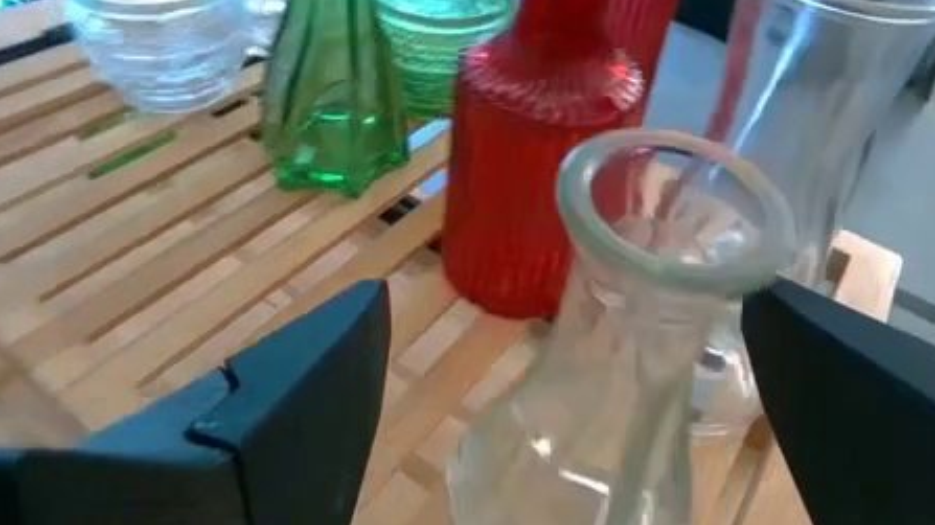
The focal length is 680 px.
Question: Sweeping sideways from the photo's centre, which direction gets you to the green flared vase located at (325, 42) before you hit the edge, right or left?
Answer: left

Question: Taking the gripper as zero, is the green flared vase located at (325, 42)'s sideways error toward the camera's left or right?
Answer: left

